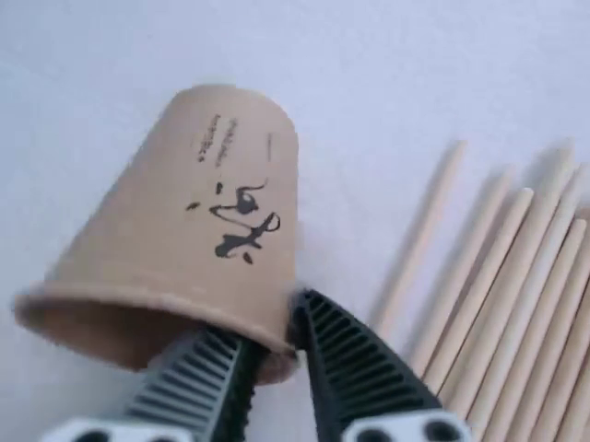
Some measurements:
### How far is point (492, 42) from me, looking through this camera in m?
0.191 meters

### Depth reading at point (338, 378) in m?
0.094 meters

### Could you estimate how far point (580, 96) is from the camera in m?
0.173 meters

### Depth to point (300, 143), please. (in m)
0.187 meters

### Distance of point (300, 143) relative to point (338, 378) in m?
0.117 meters

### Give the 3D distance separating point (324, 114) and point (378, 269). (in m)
0.077 meters

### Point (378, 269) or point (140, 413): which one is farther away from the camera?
point (378, 269)

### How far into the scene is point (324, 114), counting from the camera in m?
0.191 meters

